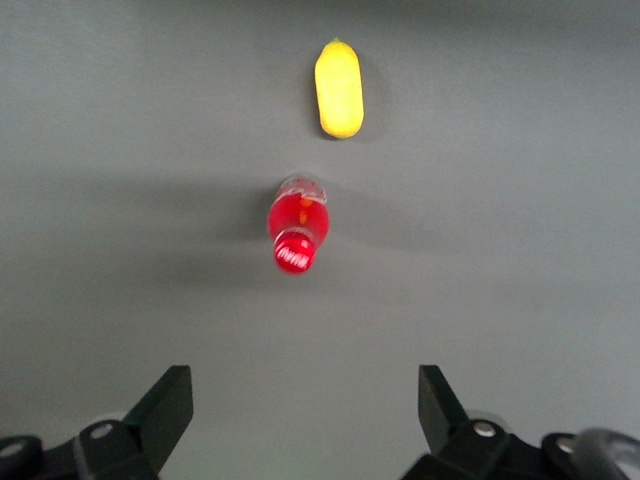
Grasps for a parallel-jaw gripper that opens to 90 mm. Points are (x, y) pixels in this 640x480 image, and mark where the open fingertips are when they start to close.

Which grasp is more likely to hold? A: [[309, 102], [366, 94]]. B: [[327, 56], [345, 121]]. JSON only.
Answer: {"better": "A", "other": "too_narrow"}

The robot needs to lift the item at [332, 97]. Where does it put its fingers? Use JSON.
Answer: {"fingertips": [[304, 93], [368, 86]]}

